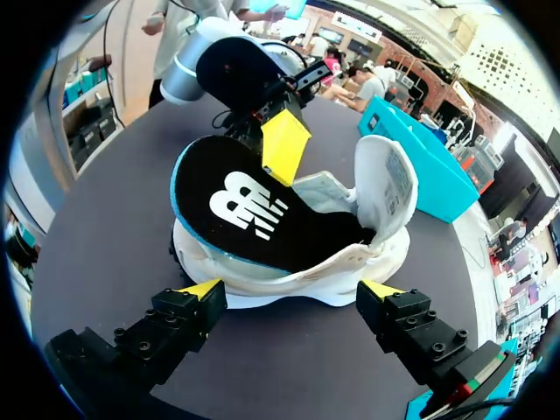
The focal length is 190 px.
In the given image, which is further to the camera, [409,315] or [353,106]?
[353,106]

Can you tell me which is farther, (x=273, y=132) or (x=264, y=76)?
(x=264, y=76)

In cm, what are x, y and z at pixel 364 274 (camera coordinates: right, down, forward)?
(7.4, 6.1, 17.2)

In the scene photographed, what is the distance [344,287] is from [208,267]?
0.128 meters

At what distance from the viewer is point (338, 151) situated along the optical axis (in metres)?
0.416

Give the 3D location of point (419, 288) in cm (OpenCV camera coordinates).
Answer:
(22.3, 12.8, 24.8)

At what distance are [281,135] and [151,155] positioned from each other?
298 millimetres

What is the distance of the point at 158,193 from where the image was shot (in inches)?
8.48

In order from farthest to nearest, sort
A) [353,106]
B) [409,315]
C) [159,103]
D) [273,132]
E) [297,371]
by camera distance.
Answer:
[353,106] > [159,103] > [297,371] > [273,132] > [409,315]

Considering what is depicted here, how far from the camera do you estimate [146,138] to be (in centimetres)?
27.0

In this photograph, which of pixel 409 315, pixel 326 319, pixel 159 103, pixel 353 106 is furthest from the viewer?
pixel 353 106

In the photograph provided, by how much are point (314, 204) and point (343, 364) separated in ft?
0.616

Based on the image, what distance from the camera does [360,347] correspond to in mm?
172

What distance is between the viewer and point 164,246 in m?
0.180

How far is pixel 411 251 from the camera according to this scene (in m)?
0.293

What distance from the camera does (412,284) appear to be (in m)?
0.249

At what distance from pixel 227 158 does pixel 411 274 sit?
1.071ft

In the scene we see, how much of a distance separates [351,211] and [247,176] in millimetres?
108

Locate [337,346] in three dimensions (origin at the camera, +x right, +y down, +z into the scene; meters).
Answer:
(0.052, 0.152, 0.169)

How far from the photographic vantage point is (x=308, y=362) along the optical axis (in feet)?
0.497

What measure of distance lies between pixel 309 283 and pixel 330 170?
0.926 ft

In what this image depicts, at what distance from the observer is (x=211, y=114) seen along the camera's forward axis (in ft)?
1.227

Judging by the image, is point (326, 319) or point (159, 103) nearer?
point (326, 319)
